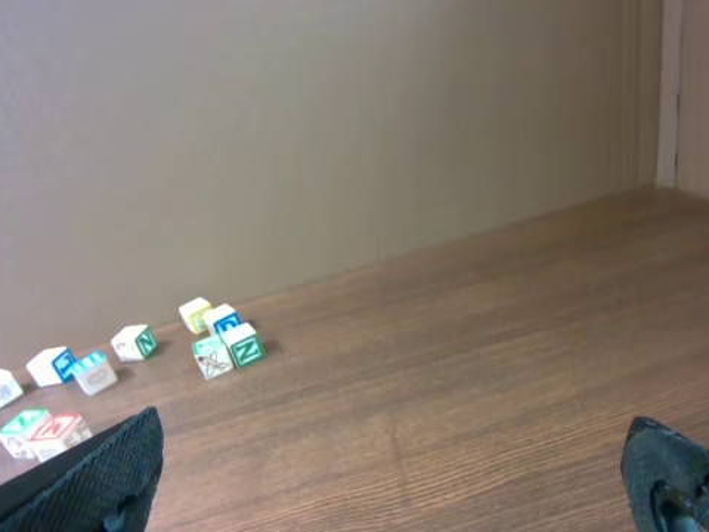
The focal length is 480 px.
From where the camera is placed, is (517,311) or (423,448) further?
(517,311)

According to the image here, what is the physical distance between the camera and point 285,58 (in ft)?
1.761

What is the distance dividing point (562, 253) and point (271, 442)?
0.383 meters

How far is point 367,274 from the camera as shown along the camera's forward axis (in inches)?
24.53

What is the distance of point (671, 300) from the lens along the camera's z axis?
0.415 meters

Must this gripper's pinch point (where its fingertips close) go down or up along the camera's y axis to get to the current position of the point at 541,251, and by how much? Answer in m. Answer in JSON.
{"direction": "up", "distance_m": 0.052}

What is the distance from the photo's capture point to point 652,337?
379 millimetres

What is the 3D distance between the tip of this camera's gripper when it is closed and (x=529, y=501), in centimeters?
23.4

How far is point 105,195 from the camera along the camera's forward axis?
22.29 inches

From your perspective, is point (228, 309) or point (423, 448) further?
point (228, 309)

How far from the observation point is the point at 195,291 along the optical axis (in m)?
0.628

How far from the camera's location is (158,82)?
1.732ft

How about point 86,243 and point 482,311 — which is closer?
point 482,311

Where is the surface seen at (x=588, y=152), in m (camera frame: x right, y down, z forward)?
(0.323, -0.156, 0.634)

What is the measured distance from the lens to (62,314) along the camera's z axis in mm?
613

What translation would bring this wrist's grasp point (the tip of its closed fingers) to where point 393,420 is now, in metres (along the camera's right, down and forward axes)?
(0.024, 0.086, 0.277)

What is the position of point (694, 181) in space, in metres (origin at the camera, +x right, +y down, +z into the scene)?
(0.459, -0.115, 0.606)

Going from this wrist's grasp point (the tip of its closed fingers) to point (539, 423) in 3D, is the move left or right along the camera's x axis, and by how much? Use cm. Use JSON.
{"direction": "right", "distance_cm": 12.5}

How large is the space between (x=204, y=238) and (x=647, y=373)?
493 millimetres

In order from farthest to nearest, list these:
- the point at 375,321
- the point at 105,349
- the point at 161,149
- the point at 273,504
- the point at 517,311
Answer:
the point at 105,349
the point at 161,149
the point at 375,321
the point at 517,311
the point at 273,504

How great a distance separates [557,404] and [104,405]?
1.395 ft

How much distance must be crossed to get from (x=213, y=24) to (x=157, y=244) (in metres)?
0.259

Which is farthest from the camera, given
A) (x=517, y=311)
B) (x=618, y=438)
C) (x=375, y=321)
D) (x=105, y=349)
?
(x=105, y=349)

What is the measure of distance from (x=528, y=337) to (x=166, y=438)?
328 millimetres

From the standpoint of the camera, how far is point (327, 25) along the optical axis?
0.530 m

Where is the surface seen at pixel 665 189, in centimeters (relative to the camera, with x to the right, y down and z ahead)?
(44.0, -10.8, 64.0)

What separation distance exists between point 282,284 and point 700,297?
0.469 metres
